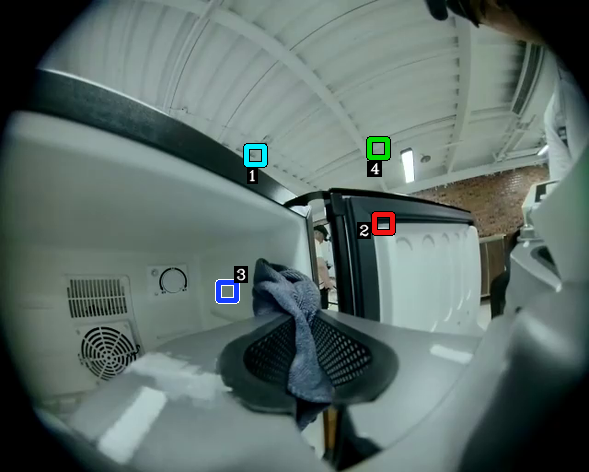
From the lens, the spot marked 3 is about 0.179 meters away.
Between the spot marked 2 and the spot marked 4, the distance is 2.737 meters.
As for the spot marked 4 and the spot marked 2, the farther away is the spot marked 4.
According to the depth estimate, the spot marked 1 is 2.057 meters from the camera.
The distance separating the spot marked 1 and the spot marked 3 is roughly 2.481 meters.
